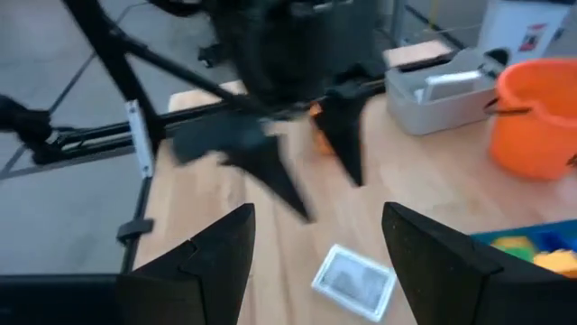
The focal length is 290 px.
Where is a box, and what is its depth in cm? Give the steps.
Location: (354, 277)
Opposite edges: (320, 266), (389, 298)
Size in the image = sqrt((389 - 320)^2 + (298 - 266)^2) = 76 px
Actual size: about 9.1 cm
Depth = focal length * actual size / size in the image = 290 * 9.1 / 76 = 34.7 cm
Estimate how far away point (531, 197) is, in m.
0.43
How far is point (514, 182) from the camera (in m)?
0.46
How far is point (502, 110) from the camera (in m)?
0.41
